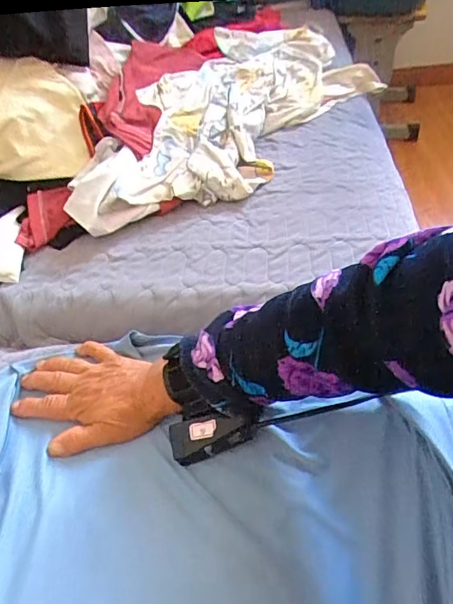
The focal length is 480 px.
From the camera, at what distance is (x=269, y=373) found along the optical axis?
369 mm

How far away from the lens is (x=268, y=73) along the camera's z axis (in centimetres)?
86.6

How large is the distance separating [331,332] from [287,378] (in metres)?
0.055

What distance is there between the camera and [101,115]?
0.703m

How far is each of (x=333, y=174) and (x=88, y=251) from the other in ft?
1.217

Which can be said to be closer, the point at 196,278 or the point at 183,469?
the point at 183,469

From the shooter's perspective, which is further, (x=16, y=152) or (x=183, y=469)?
(x=16, y=152)

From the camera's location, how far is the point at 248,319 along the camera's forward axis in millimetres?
382

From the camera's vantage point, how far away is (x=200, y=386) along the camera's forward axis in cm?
39.3

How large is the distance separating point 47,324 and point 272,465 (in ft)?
1.018

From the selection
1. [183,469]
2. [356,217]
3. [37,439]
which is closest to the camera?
[183,469]

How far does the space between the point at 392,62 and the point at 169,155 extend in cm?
108.3

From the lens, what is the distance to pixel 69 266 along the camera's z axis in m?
0.604

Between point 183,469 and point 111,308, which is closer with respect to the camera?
point 183,469

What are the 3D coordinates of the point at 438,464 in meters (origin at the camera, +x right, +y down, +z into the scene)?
(0.167, 0.128, 0.380)

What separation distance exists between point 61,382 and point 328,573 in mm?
296

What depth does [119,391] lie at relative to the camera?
453mm

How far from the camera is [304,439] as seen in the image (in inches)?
16.52

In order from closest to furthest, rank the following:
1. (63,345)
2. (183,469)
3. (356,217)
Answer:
(183,469) < (63,345) < (356,217)

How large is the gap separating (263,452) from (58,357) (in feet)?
0.821

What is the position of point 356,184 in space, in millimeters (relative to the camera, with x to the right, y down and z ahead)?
(189, -171, 696)

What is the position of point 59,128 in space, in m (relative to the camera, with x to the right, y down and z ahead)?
(-0.240, -0.249, 0.690)

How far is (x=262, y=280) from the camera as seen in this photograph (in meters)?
0.556
